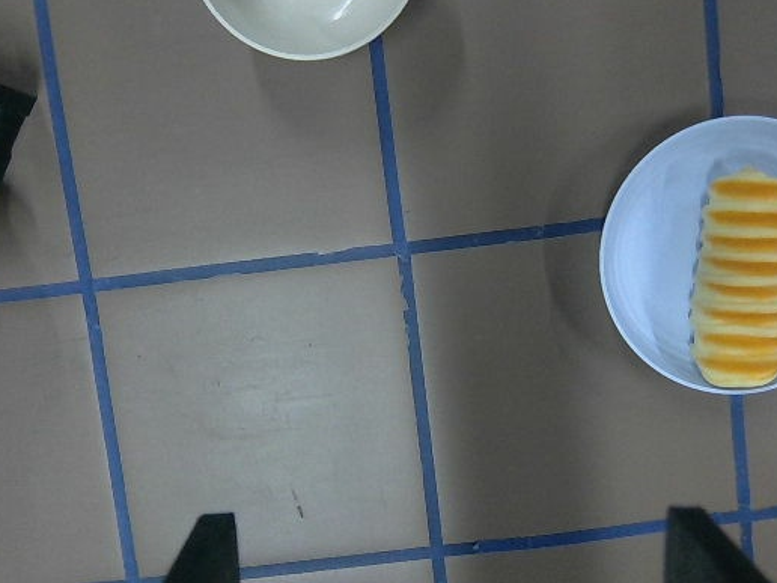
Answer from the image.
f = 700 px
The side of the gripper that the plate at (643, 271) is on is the right.
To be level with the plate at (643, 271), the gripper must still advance 36.8 cm.
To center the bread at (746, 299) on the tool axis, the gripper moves 22.9 cm right and 0.4 cm up.
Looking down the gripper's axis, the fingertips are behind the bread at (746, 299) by 32.5 cm.
